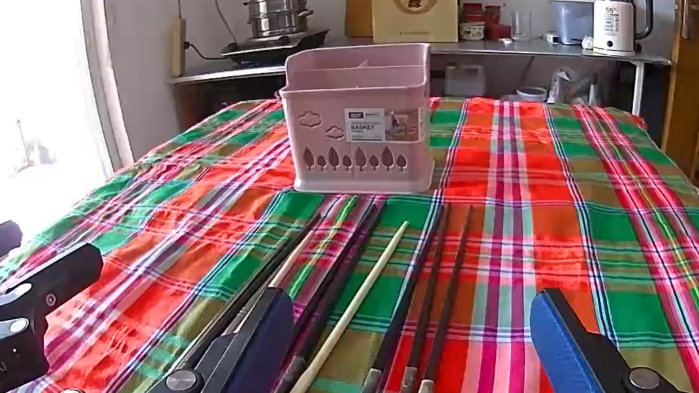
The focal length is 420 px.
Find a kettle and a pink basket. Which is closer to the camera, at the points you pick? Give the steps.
Kettle: pixel (614, 9), depth ≈ 110.8 cm
Pink basket: pixel (356, 107), depth ≈ 39.1 cm
Compare the depths: 39.1 < 110.8
Answer: pink basket
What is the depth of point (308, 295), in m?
0.286
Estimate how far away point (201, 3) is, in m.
1.525
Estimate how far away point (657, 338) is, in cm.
22.1
